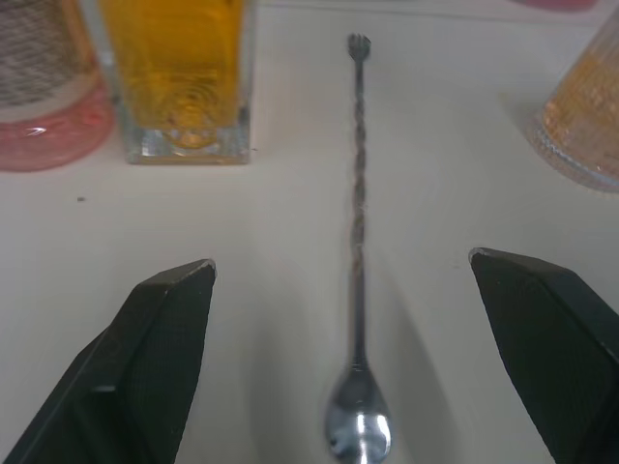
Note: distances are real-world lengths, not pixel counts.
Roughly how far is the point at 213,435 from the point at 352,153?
0.133m

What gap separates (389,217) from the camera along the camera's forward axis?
16.3 centimetres

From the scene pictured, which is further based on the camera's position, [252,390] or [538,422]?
[252,390]

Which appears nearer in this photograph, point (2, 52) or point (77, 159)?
point (2, 52)

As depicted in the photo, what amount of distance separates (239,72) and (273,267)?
0.239ft

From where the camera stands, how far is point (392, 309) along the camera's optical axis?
0.446 ft

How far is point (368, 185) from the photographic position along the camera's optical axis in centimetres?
17.4

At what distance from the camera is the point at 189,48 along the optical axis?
128 mm

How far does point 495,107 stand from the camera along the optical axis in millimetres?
233

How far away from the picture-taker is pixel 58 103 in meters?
0.134

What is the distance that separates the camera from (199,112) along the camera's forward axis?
0.148 m

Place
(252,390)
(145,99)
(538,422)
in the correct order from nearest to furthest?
1. (538,422)
2. (252,390)
3. (145,99)

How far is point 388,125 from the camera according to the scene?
0.669 feet

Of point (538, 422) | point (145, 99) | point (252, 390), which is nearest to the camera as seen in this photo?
point (538, 422)

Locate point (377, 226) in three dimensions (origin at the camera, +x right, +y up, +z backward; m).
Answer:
(0.027, 0.002, -0.159)

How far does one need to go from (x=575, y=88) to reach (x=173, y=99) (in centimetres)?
19.4

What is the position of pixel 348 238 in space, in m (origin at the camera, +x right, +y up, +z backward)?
(0.015, -0.003, -0.153)

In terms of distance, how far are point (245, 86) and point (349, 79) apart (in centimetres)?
9.5

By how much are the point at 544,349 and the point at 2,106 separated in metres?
0.174

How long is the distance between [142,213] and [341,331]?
0.087 meters

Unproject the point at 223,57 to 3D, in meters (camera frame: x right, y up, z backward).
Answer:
(-0.031, 0.060, -0.132)

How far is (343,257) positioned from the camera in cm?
14.7

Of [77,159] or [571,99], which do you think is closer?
[77,159]
